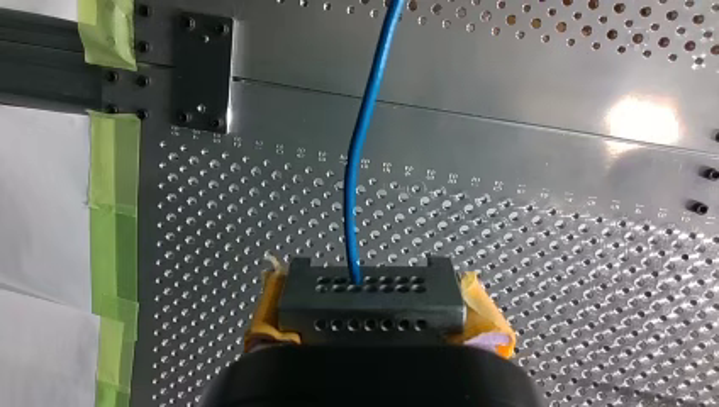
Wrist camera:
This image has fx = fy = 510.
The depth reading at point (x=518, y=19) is 412 millimeters.
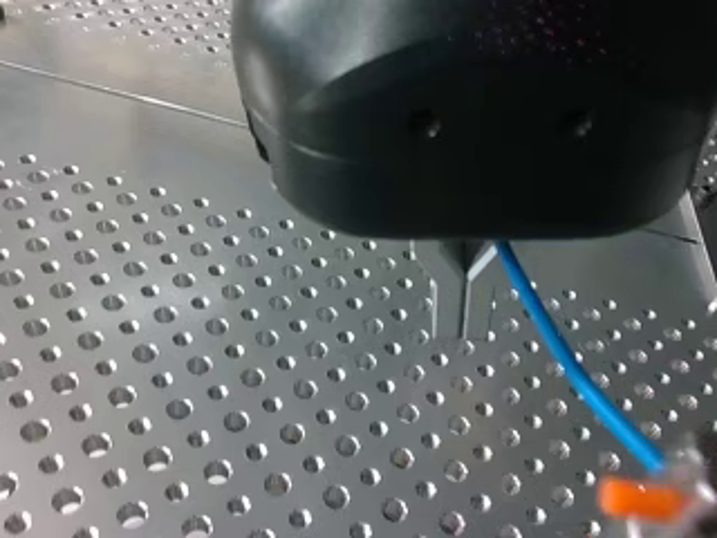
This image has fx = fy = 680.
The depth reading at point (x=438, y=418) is 258 millimeters.
